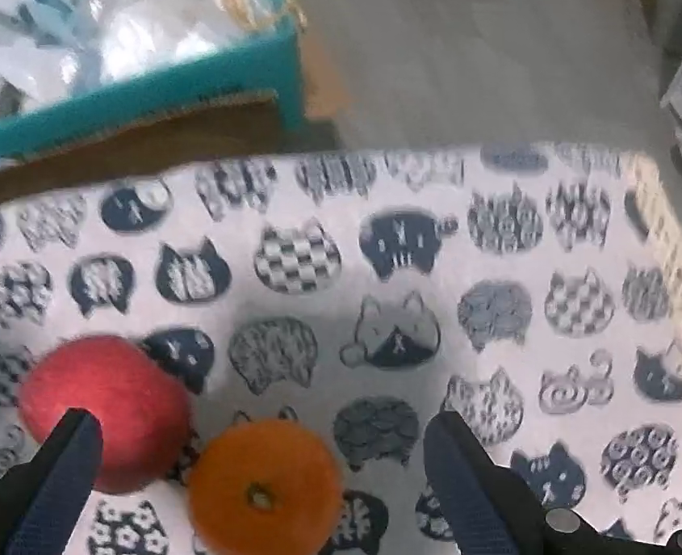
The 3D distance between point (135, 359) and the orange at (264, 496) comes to 74 millimetres.
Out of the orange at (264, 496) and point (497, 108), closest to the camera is the orange at (264, 496).
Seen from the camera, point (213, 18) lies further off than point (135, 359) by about 181 millimetres.
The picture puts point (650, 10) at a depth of 1044 millimetres.
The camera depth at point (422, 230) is 243 millimetres.
